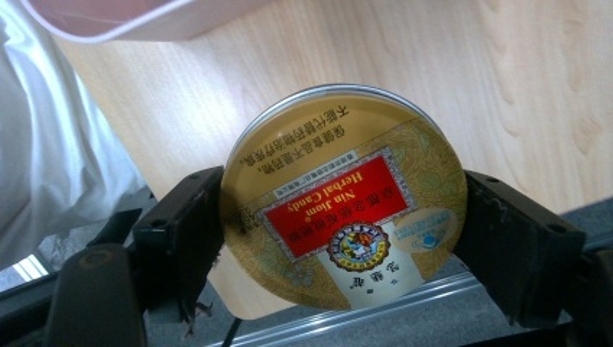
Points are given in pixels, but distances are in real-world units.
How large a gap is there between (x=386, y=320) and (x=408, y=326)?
9.2 cm

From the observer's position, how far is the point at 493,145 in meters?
0.307

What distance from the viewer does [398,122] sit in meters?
0.077

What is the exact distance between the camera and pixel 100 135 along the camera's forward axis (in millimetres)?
318

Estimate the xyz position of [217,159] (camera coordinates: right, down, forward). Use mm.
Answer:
(-84, -13, 299)

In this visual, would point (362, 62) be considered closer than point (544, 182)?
Yes

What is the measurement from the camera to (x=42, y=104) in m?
0.287

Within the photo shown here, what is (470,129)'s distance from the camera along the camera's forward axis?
0.983ft

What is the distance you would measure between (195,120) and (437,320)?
123.7cm

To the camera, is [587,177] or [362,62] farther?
[587,177]

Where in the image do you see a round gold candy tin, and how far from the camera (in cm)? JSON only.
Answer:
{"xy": [343, 198], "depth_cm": 8.3}

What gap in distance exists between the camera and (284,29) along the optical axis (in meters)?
0.260

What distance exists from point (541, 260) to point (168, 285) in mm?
81

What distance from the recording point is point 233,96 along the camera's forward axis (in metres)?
0.278

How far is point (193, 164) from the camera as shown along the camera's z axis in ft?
0.984

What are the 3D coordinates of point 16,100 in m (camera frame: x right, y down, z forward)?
(-0.257, -0.065, 0.277)

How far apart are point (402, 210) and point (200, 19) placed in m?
0.182

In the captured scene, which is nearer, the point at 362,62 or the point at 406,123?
the point at 406,123
